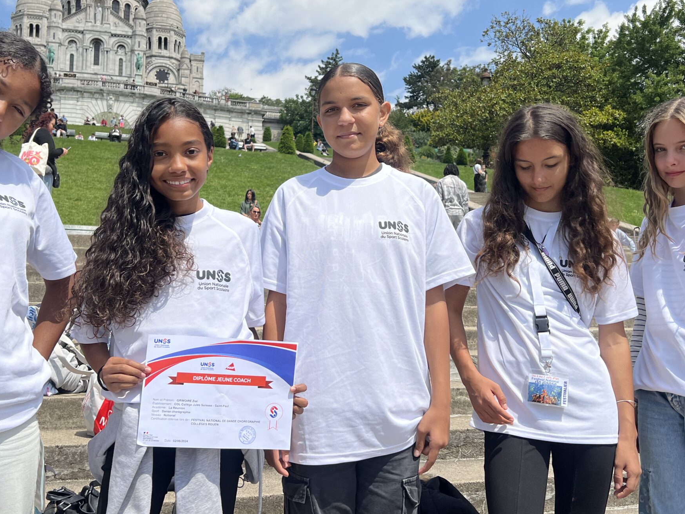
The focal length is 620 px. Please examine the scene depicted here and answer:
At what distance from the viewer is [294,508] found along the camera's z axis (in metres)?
2.06

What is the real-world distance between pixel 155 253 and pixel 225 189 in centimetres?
1613

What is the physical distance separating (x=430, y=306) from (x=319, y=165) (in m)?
25.3

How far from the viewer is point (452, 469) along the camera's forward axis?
408cm

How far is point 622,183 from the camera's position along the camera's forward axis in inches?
1135

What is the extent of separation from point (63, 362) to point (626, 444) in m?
3.28

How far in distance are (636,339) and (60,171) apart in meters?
18.5

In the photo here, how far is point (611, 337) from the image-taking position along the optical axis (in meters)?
2.36

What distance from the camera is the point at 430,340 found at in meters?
2.19

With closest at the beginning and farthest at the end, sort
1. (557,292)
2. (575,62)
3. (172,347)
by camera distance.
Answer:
(172,347)
(557,292)
(575,62)

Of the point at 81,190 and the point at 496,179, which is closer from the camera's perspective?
the point at 496,179

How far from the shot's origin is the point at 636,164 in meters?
28.1

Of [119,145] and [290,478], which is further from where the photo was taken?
[119,145]

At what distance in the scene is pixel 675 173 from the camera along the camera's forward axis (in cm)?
244

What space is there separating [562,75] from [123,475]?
2268cm

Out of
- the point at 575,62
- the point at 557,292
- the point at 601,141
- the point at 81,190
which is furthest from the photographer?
the point at 601,141

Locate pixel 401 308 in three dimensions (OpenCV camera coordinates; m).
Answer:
(0.20, 0.17, 2.09)

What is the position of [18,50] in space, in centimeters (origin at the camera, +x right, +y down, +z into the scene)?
(-105, -67, 197)

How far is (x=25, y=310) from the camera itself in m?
2.00

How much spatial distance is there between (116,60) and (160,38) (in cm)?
580

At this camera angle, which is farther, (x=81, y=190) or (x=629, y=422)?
(x=81, y=190)

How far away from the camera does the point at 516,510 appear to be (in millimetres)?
2190

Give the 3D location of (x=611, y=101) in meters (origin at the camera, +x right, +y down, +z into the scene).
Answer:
(12.30, -7.12, 28.34)
